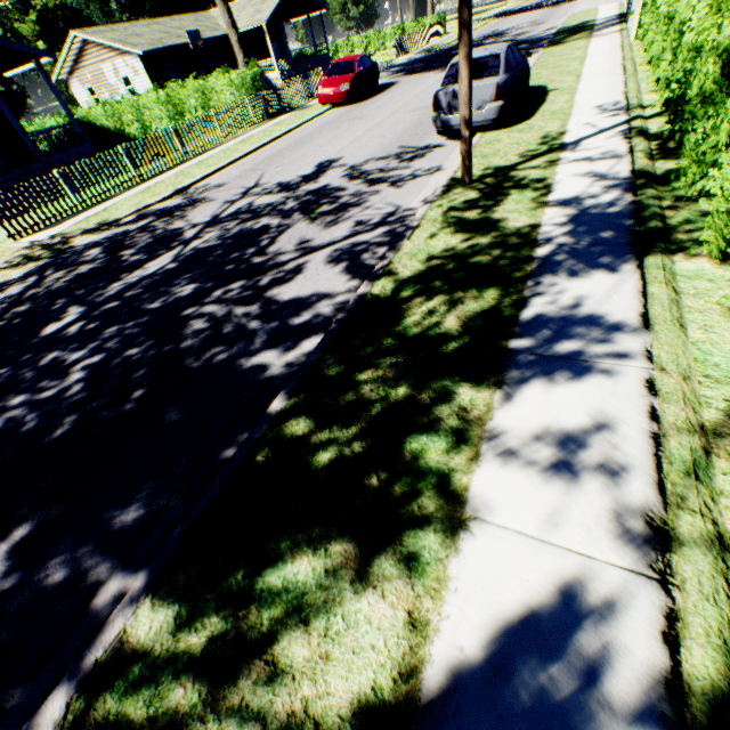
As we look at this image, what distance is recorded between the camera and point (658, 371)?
312cm

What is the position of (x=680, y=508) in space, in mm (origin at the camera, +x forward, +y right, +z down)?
(2340, 2022, 918)

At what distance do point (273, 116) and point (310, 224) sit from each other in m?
16.2

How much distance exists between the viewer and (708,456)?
8.61 feet

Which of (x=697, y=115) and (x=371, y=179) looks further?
(x=371, y=179)

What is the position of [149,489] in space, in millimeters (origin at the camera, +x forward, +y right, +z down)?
(3436, -2024, 1176)

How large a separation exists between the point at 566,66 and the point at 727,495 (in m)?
17.0

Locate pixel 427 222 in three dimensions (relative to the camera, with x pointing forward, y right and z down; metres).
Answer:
(6.18, 1.05, -2.40)

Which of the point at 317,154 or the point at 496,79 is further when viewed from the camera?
the point at 317,154

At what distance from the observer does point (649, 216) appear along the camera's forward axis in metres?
4.93

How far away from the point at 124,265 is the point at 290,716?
339 inches

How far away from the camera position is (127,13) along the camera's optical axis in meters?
44.7

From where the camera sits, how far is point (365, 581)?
2.40m

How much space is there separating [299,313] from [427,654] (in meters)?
4.09

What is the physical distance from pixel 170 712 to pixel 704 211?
24.8ft

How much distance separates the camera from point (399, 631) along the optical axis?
217cm

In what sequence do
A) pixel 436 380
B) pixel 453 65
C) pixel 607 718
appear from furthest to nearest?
pixel 453 65 → pixel 436 380 → pixel 607 718

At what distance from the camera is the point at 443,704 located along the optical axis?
6.28 ft

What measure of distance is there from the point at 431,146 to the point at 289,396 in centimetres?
905

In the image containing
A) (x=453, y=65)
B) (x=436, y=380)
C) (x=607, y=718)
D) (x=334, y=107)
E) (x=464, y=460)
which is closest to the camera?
(x=607, y=718)

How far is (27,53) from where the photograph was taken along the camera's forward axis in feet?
52.2

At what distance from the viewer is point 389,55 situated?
117 ft

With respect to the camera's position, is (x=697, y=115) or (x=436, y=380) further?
(x=697, y=115)
